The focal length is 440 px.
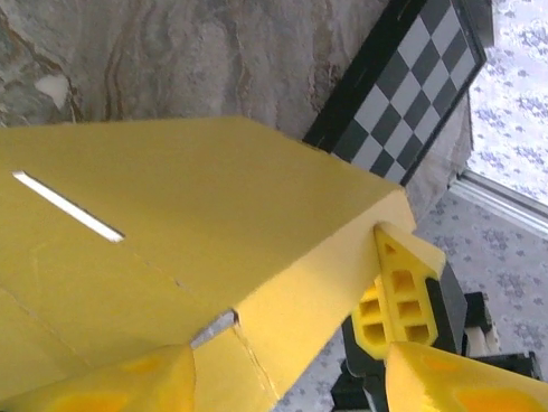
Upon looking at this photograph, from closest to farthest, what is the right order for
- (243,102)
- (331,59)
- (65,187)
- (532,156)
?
(65,187) < (243,102) < (331,59) < (532,156)

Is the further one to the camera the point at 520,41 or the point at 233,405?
the point at 520,41

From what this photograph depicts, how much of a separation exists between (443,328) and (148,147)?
16.6 cm

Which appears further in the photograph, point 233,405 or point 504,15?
point 504,15

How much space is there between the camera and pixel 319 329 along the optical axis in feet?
0.509

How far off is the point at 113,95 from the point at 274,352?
0.792 ft

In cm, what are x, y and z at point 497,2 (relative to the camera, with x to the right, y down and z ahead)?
(26.1, -23.8, 50.0)

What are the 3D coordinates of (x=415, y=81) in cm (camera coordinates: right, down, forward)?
(15.4, -13.6, 47.3)

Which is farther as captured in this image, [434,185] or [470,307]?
[434,185]

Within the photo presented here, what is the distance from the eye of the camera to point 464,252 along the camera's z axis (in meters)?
0.810

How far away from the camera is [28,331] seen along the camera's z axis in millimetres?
102

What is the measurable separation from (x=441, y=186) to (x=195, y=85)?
21.58 inches

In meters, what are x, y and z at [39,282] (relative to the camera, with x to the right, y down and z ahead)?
(-0.062, 0.020, 0.116)

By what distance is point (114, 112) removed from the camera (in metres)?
0.313

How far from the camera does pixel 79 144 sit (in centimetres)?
20.9

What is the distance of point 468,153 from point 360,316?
0.651 metres

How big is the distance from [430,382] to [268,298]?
6.7cm

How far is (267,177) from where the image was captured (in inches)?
8.55

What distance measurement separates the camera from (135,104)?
321 mm

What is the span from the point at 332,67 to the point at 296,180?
25.5cm

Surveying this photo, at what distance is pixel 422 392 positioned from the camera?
0.218 ft

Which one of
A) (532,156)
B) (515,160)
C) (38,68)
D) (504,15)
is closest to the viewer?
(38,68)

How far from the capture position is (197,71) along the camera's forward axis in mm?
340
